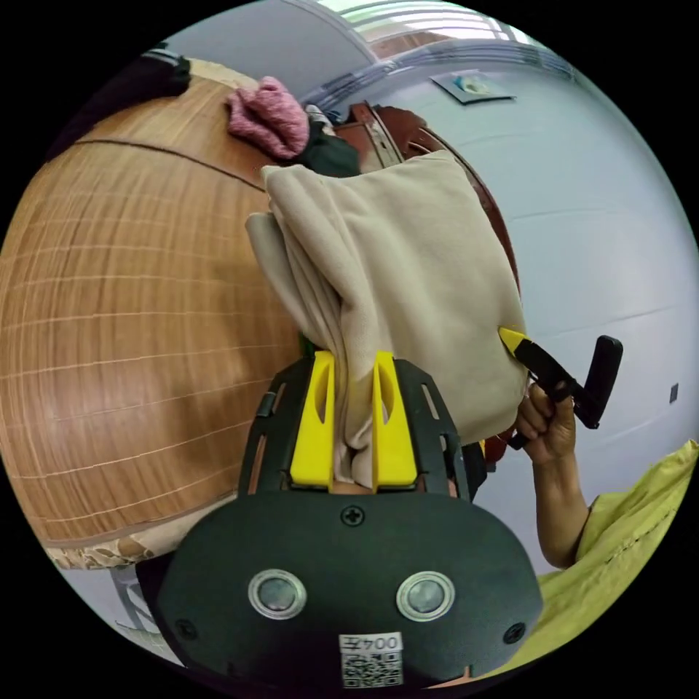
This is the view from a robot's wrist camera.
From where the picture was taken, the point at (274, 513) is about 45 millimeters away.
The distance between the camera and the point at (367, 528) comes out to 43 millimeters.
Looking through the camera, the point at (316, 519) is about 45 millimeters away.
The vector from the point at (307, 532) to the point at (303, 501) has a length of 9 millimeters.
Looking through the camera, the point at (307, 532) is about 41 millimeters away.
